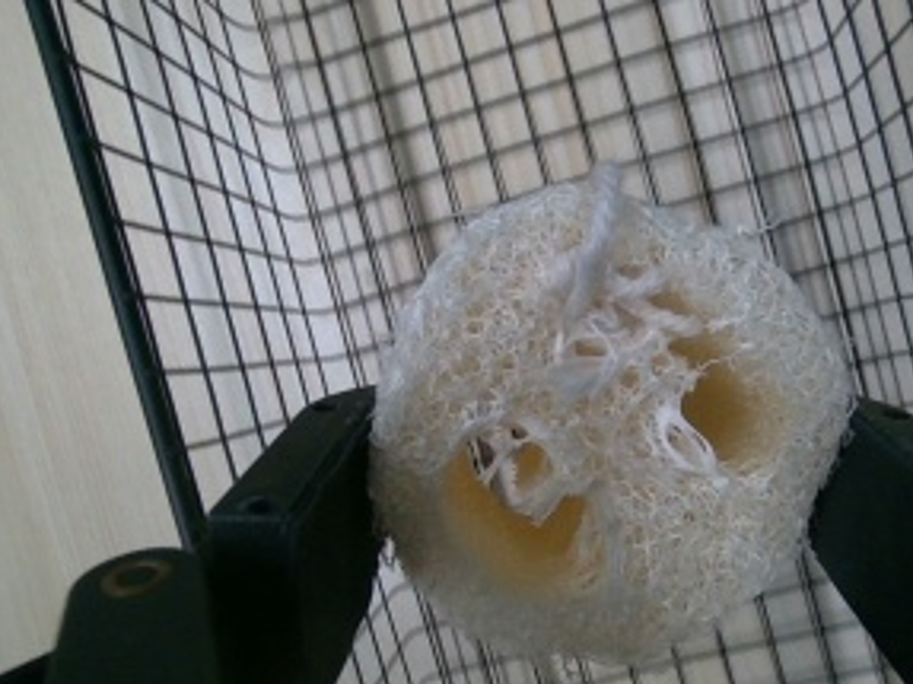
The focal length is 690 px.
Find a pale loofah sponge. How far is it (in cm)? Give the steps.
Position in the image: (612, 389)
Endpoints: (494, 643), (700, 231)
Span in the image = sqrt((700 - 494)^2 + (643 - 231)^2) = 461 px
Physical span ≈ 5.1 cm
Distance from the camera = focal length * physical span / span in the image = 690 * 5.1 / 461 = 7.6 cm
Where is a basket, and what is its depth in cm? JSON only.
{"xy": [300, 135], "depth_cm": 18.9}
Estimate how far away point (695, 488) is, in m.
0.074
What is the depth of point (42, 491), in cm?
20.5
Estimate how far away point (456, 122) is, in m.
0.184
